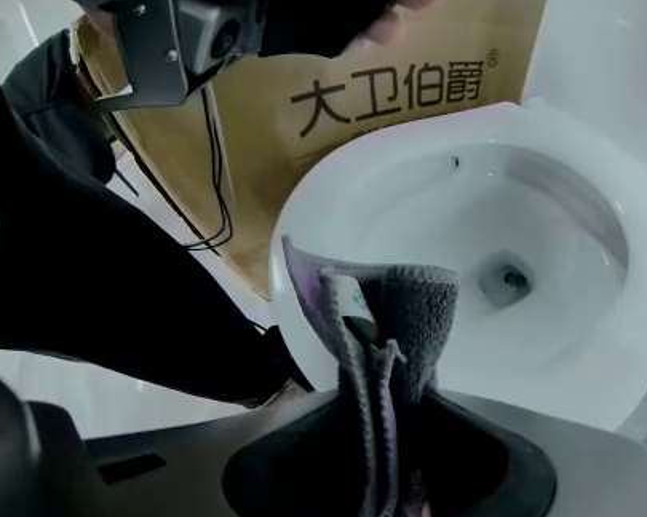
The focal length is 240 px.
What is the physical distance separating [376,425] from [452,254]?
350 millimetres

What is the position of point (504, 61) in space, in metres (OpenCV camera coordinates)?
(0.312, -0.398, 0.305)

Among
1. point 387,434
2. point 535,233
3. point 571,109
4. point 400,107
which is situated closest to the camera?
point 387,434

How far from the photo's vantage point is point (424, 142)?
0.855 feet

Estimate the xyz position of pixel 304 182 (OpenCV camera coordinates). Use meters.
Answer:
(-0.021, -0.077, 0.247)

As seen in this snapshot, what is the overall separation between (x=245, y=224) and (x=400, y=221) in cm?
28.3

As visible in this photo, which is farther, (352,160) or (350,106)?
(350,106)

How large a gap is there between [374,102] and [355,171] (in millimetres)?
190

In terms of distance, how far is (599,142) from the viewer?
16.8cm

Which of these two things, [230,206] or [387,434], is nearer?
[387,434]

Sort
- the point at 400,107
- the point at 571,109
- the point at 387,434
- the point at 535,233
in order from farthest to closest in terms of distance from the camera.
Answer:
the point at 400,107 > the point at 535,233 > the point at 571,109 > the point at 387,434

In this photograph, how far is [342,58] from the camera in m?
0.294

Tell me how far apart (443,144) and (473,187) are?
4.76 inches

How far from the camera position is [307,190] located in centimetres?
24.4

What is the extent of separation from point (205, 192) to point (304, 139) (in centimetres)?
18.0

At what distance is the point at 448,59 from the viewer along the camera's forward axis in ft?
1.009

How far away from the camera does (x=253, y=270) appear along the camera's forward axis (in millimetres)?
552

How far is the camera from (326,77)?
312 millimetres

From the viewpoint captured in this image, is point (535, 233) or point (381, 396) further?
point (535, 233)

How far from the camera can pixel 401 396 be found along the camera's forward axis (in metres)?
0.080

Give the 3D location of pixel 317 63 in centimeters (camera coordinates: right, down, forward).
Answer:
(-2.5, -27.0, 29.5)

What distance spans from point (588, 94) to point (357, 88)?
33.4cm

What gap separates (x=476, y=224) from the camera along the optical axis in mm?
348
